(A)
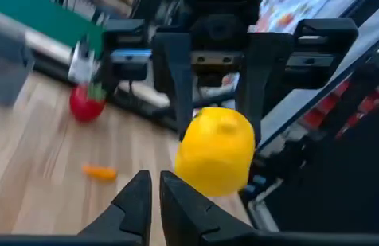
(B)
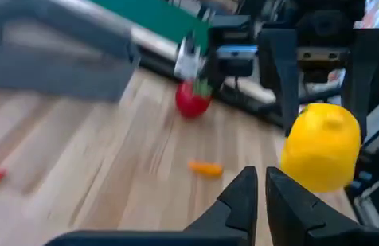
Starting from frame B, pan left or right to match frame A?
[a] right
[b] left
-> a
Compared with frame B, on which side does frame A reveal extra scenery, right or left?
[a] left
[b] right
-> b
